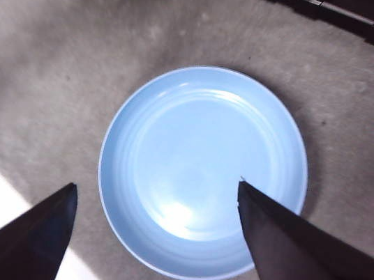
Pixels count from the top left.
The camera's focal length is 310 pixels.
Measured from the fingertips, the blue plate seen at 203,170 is 19 cm away.
